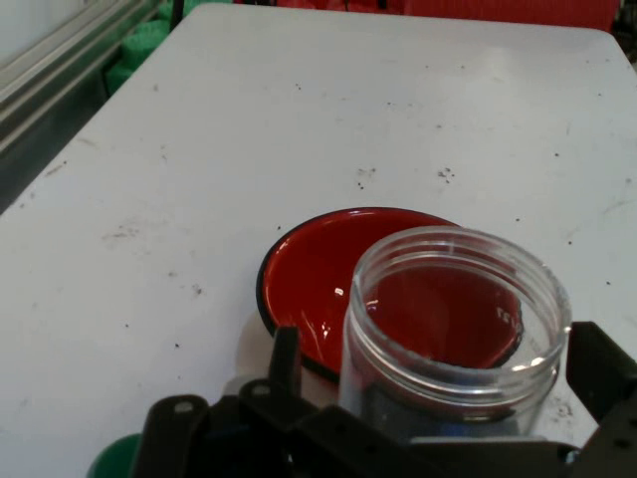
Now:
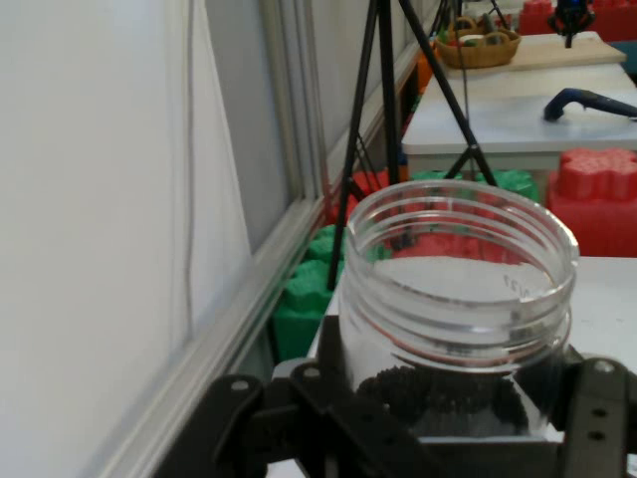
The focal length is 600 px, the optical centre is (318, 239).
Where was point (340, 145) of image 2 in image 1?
out of view
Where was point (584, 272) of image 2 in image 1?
[438, 31]
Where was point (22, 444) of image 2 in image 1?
out of view
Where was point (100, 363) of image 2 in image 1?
out of view
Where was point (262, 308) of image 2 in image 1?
[87, 54]
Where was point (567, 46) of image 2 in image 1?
out of view
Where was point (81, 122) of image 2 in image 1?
out of view
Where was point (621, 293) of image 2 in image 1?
[469, 47]
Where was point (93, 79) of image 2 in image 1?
out of view
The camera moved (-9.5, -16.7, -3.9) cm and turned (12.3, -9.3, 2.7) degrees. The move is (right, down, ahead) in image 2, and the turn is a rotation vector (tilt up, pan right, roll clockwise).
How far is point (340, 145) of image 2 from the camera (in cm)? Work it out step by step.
Same point in image 1: out of view, so can't triangulate
Depth by eye ≈ 159.1 cm
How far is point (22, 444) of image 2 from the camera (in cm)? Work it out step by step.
Same point in image 1: out of view, so can't triangulate
Depth by eye ≈ 60.1 cm
